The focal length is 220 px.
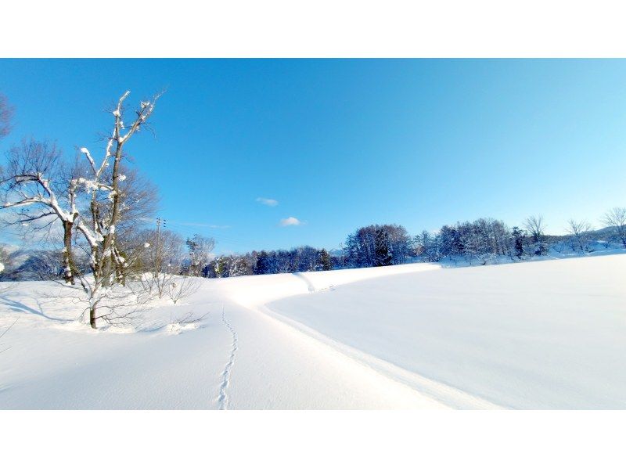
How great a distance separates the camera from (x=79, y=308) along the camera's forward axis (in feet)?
27.3

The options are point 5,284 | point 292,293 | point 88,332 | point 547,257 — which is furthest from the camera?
point 547,257

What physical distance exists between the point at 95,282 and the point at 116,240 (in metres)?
8.41

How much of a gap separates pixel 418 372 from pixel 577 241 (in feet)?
194

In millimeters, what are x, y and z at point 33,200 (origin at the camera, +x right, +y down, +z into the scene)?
(-9898, -1177, 7746)

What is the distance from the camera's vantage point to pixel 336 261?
68062mm

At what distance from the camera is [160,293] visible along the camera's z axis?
11.7 meters

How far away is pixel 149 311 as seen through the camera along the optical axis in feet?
30.2

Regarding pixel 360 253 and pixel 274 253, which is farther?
pixel 274 253

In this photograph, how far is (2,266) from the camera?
449 cm

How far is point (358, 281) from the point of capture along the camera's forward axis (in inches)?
909

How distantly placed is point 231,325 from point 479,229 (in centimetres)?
5704

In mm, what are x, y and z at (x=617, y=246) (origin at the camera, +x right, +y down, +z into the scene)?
(52507, 2095, 37812)

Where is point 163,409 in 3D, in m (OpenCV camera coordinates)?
(-1.27, 1.50, 1.87)

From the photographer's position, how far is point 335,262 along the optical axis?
6806cm

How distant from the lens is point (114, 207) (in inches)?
237

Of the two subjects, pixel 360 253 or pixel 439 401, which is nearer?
pixel 439 401

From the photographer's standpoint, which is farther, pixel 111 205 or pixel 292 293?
pixel 292 293

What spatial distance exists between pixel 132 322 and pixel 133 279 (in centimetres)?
407

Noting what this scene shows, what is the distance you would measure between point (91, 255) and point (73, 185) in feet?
10.3

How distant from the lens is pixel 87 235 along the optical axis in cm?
621

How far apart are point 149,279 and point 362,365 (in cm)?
1426

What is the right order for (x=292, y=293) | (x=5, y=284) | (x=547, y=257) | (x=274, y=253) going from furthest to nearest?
(x=274, y=253) > (x=547, y=257) > (x=292, y=293) > (x=5, y=284)
